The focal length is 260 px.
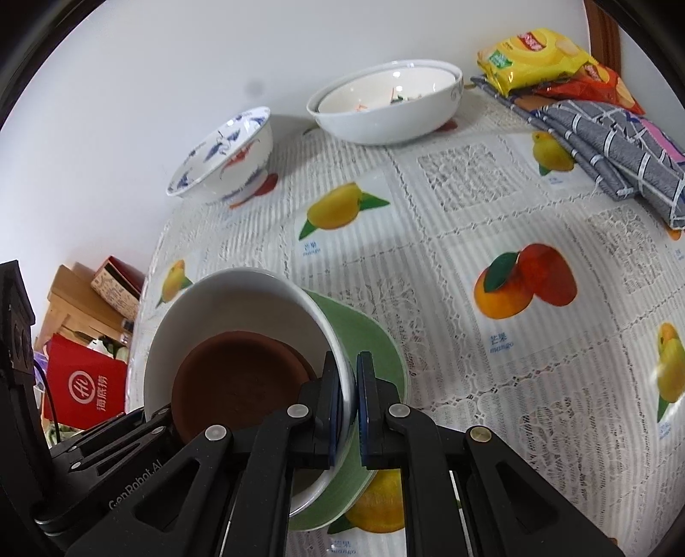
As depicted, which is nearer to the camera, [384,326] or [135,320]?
[384,326]

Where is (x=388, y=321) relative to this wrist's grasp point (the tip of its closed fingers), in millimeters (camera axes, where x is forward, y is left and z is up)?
(50, -27, 16)

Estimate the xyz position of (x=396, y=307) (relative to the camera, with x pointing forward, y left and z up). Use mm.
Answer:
(182, -34, -11)

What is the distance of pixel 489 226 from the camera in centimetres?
18.3

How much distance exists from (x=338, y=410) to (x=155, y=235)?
634 millimetres

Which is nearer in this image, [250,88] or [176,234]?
[250,88]

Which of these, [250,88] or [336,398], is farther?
[250,88]

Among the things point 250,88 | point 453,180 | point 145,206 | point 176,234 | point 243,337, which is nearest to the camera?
point 243,337

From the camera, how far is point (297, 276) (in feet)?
0.748

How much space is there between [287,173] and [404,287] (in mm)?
237

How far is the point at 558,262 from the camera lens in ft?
0.490

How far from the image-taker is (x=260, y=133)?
254 millimetres

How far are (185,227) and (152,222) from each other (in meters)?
0.205

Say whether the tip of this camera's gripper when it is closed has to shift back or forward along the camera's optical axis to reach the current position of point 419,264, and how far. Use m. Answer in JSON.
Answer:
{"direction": "forward", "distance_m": 0.062}

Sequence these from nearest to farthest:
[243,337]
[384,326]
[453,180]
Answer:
[243,337] < [384,326] < [453,180]

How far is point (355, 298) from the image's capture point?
19.7cm

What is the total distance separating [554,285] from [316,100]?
0.344m

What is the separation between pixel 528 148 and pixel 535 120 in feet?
0.230

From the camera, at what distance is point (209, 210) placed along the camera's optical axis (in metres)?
0.359

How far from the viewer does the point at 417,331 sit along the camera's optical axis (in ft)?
0.556

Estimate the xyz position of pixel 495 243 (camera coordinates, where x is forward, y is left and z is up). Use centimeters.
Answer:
(17.6, -11.2, 3.7)

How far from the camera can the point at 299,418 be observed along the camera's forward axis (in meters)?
0.075

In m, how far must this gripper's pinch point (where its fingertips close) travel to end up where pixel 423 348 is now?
0.058

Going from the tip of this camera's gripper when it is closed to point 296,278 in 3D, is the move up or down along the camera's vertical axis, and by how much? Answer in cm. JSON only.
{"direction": "up", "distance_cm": 4.8}

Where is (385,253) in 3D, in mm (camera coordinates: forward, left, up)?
(206, -30, 31)

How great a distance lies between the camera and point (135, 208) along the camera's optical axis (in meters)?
0.418

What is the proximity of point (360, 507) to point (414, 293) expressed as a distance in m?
0.152
